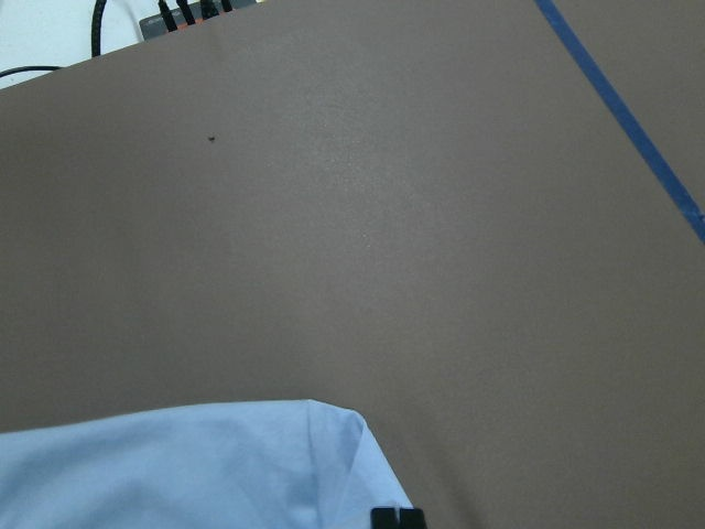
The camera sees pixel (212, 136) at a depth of 279 millimeters.
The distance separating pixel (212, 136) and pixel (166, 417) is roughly 148 millimeters.
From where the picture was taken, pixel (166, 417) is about 228 millimeters away.
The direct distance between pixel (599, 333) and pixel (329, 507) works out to 149 millimeters.
